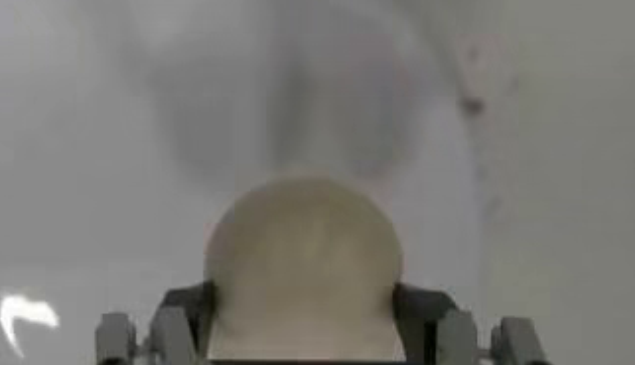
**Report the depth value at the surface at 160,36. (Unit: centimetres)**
31.5

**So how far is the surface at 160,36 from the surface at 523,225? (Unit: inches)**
8.8

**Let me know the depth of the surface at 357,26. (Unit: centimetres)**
32.9

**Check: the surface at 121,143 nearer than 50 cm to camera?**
Yes.

